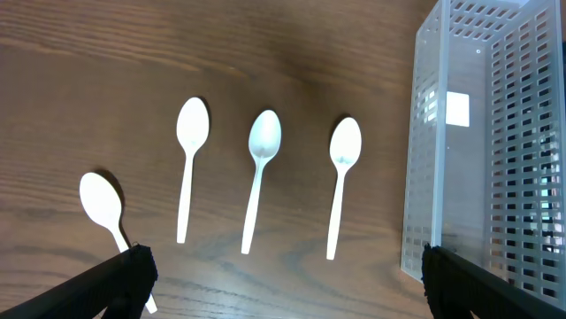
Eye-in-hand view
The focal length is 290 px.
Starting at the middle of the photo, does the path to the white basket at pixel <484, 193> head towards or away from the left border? away from
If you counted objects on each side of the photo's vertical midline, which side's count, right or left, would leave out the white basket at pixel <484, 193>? left
